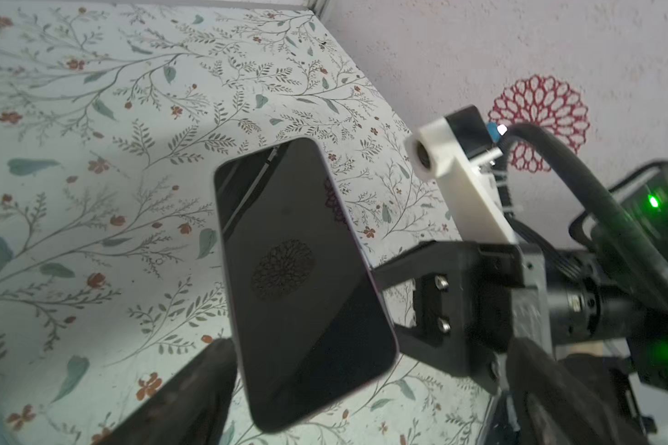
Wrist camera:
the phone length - 13 cm
